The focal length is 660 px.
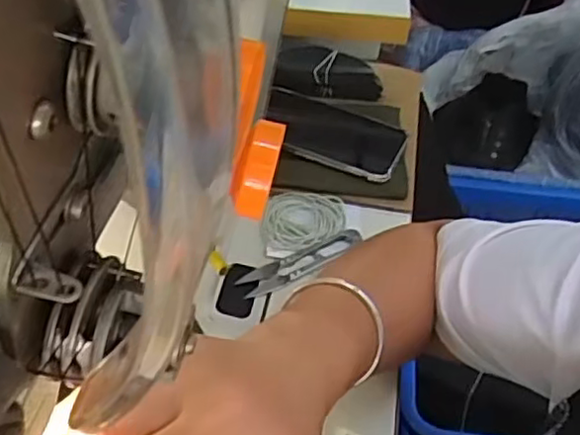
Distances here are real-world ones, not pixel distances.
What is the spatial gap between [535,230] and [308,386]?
0.599ft

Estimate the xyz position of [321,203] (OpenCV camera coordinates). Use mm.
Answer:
(30, -13, 621)

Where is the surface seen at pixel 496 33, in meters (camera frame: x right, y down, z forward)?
(0.367, -0.328, 1.163)

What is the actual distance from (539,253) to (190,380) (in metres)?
0.22

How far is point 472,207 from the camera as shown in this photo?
94.8 cm

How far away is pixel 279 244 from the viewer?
0.58 m

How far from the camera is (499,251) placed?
15.63 inches

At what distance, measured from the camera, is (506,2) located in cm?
137.1

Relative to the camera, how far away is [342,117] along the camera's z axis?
27.09 inches

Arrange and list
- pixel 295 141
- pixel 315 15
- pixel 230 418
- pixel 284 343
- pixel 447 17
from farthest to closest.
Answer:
pixel 447 17, pixel 315 15, pixel 295 141, pixel 284 343, pixel 230 418

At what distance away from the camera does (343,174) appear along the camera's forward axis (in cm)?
63.2

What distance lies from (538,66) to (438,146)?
26.5 cm

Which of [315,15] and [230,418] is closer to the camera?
[230,418]

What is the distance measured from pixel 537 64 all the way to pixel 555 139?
0.807ft

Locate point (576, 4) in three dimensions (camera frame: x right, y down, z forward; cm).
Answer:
(50.0, -37.2, 113.7)

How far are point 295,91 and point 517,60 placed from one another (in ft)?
2.15

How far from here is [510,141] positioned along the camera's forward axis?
1.18m

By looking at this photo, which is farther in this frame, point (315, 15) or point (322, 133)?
point (315, 15)

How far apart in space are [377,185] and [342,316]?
0.937 ft

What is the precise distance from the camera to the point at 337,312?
36.0cm

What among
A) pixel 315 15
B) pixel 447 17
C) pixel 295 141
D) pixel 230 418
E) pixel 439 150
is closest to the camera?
pixel 230 418

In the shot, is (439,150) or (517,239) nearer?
(517,239)

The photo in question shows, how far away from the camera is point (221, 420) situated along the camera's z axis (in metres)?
0.24
